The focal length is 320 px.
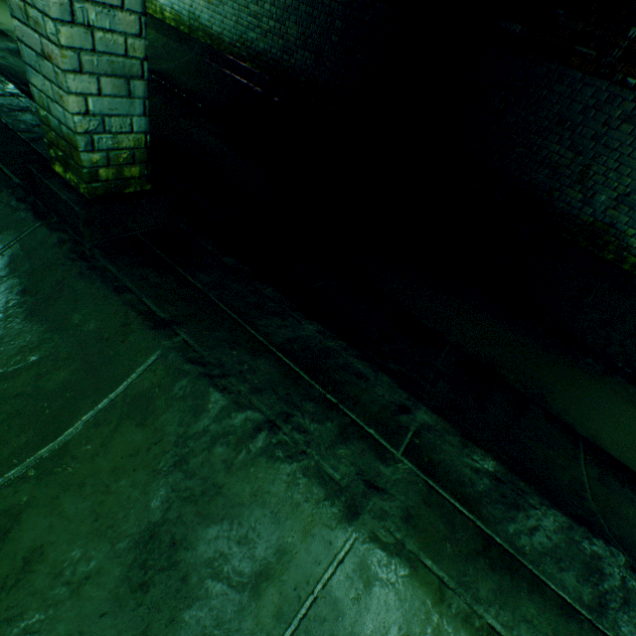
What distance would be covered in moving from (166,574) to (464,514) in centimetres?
132

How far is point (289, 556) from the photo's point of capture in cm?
130

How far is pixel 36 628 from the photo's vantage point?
1104mm

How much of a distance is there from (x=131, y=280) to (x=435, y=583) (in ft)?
6.97

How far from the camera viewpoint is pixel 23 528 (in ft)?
4.12

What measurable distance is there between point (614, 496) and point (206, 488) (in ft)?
9.19

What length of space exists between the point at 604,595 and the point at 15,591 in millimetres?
2424

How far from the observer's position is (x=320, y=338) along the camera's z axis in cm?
203

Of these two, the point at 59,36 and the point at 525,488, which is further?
the point at 525,488

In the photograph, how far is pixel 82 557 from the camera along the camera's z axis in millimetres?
1237

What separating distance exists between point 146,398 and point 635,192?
5.86m

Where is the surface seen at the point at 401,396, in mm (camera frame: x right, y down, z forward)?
(502, 466, 1901)

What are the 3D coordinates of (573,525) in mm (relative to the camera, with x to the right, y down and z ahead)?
(1323, 1072, 1645)

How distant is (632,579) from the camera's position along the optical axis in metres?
1.53

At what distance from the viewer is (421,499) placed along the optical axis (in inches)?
58.9

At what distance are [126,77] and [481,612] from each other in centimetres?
300

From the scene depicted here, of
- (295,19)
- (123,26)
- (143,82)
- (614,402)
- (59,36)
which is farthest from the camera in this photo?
(295,19)

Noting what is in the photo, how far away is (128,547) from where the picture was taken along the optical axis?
128 centimetres

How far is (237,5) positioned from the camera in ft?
19.7

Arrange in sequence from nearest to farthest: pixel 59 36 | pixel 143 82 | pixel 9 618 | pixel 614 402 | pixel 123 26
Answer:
pixel 9 618 < pixel 59 36 < pixel 123 26 < pixel 143 82 < pixel 614 402

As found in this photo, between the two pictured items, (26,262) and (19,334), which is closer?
(19,334)

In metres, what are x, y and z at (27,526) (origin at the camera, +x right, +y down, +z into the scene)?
(-1.15, 0.83, 1.26)

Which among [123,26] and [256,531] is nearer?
[256,531]
